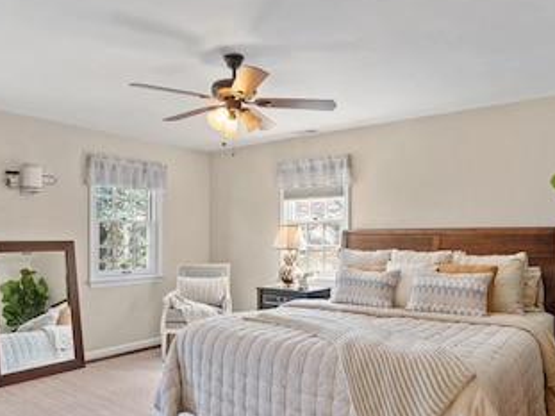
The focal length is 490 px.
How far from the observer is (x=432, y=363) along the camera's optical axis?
2121 millimetres

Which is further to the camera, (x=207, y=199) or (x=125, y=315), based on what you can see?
(x=207, y=199)

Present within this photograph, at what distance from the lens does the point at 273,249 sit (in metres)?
5.77

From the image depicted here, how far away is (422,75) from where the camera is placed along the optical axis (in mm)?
3578

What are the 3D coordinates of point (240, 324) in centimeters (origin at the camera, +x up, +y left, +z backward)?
(-74, 23, -304)

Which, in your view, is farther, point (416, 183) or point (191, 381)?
point (416, 183)

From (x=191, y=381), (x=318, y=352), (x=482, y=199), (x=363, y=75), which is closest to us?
(x=318, y=352)

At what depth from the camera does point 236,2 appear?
99.4 inches

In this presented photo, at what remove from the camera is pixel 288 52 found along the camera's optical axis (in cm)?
316

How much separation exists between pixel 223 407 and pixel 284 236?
2.54 meters

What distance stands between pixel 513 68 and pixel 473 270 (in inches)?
57.4

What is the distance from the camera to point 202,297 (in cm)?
532

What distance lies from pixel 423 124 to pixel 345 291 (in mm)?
1876

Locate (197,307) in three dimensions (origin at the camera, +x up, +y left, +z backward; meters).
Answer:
(-1.04, 0.82, -4.98)

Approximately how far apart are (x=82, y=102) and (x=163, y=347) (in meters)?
2.47

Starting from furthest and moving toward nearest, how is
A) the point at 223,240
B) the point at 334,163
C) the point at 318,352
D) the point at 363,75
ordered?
the point at 223,240, the point at 334,163, the point at 363,75, the point at 318,352

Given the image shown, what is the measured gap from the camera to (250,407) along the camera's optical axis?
267 centimetres

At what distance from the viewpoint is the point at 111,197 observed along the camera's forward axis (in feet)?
17.9

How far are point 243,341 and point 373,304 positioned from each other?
1399 millimetres

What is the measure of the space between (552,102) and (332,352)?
9.84 feet

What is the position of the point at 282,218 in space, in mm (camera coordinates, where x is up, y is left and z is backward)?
(-142, -71, -5746)

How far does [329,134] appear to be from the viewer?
5.42 m
